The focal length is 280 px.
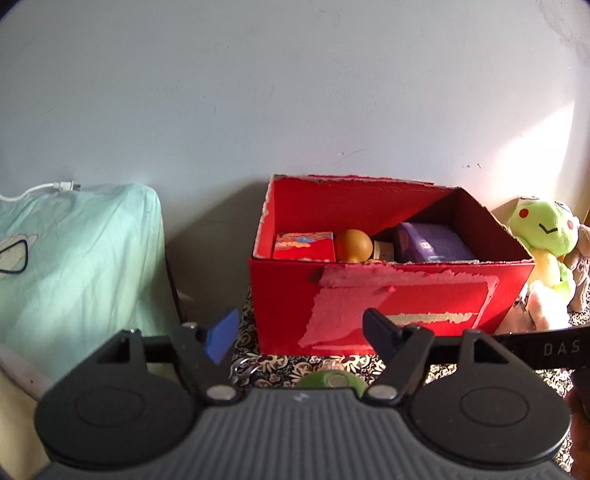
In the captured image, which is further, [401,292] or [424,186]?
[424,186]

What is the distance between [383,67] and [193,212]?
34.4 cm

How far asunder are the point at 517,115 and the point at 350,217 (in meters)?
0.338

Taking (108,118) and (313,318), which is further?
(108,118)

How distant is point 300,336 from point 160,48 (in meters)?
0.403

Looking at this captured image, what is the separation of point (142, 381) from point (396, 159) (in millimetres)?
385

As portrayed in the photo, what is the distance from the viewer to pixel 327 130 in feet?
1.121

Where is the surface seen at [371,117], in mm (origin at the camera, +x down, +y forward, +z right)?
(-169, 331, 89)

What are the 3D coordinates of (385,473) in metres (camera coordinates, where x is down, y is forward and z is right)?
(0.041, 0.035, 0.015)

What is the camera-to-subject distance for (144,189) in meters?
0.353

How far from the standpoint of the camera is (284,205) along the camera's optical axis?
385 millimetres

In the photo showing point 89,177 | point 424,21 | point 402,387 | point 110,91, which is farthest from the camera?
point 89,177

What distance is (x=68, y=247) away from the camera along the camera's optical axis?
222mm

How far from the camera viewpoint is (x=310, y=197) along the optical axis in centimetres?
37.9

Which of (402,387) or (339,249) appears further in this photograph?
(339,249)

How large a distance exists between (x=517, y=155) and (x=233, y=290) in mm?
565

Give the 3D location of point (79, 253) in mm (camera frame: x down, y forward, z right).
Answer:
(9, 223, -241)

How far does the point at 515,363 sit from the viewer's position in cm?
6.0

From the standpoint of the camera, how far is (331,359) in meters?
0.278

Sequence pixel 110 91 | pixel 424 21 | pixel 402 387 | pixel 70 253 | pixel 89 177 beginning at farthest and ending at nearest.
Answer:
pixel 89 177 → pixel 110 91 → pixel 424 21 → pixel 70 253 → pixel 402 387

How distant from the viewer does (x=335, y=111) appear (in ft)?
1.076

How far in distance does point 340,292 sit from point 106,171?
408mm

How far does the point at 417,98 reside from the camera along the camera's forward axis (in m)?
0.314
